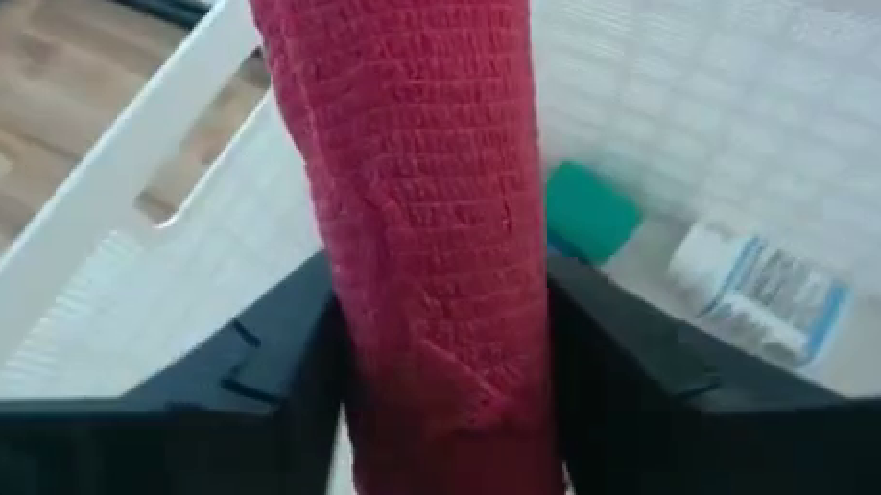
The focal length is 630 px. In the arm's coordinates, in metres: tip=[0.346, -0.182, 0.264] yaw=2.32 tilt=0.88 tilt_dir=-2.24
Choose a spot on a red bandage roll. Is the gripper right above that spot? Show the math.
Red bandage roll: pixel (404, 116)
Spot straight below the gripper: (453, 281)
Offset right in the picture ≈ 0.000 m
Offset up in the picture ≈ 0.004 m
Picture right, in the arm's axes = (cos(yaw), sin(yaw)) = (cos(2.32), sin(2.32)) = (-0.681, 0.732)
Picture up, in the arm's axes = (-sin(yaw), cos(yaw)) = (-0.732, -0.681)
Move = offset right · picture right + offset up · picture up = 0.000 · (-0.681, 0.732) + 0.004 · (-0.732, -0.681) = (-0.003, -0.003) m
New position = tip + move = (0.346, -0.182) + (-0.003, -0.003) = (0.343, -0.185) m
Length of the move = √((-0.003)² + (-0.003)²) = 0.004 m
Lined up (within 0.02 m)? 0.004 < 0.02, so yes
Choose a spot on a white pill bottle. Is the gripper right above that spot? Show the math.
White pill bottle: pixel (755, 288)
Spot straight below the gripper: (453, 281)
Offset right in the picture ≈ 0.127 m
Offset up in the picture ≈ 0.062 m
Picture right, in the arm's axes = (cos(yaw), sin(yaw)) = (cos(2.32), sin(2.32)) = (-0.681, 0.732)
Picture up, in the arm's axes = (-sin(yaw), cos(yaw)) = (-0.732, -0.681)
Move = offset right · picture right + offset up · picture up = 0.127 · (-0.681, 0.732) + 0.062 · (-0.732, -0.681) = (-0.132, 0.051) m
New position = tip + move = (0.346, -0.182) + (-0.132, 0.051) = (0.214, -0.131) m
Length of the move = √((-0.132)² + 0.051²) = 0.142 m
Lined up (within 0.02 m)? 0.142 ≥ 0.02, so no
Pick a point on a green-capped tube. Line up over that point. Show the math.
Green-capped tube: pixel (590, 212)
Spot straight below the gripper: (453, 281)
Offset right in the picture ≈ 0.056 m
Offset up in the picture ≈ 0.107 m
Picture right, in the arm's axes = (cos(yaw), sin(yaw)) = (cos(2.32), sin(2.32)) = (-0.681, 0.732)
Picture up, in the arm's axes = (-sin(yaw), cos(yaw)) = (-0.732, -0.681)
Move = offset right · picture right + offset up · picture up = 0.056 · (-0.681, 0.732) + 0.107 · (-0.732, -0.681) = (-0.116, -0.032) m
New position = tip + move = (0.346, -0.182) + (-0.116, -0.032) = (0.230, -0.214) m
Length of the move = √((-0.116)² + (-0.032)²) = 0.120 m
Already lined up (within 0.02 m)? 0.120 ≥ 0.02, so no
